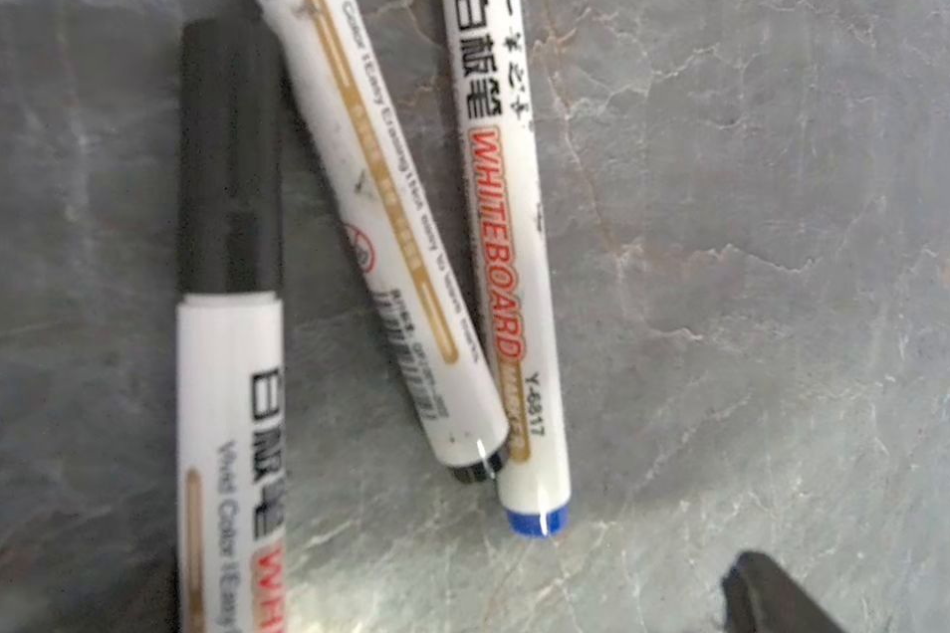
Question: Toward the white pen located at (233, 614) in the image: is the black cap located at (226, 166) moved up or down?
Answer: down

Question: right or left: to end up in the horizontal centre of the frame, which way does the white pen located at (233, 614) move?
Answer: right

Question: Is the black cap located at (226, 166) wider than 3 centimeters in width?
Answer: no

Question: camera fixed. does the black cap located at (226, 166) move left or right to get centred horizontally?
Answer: right

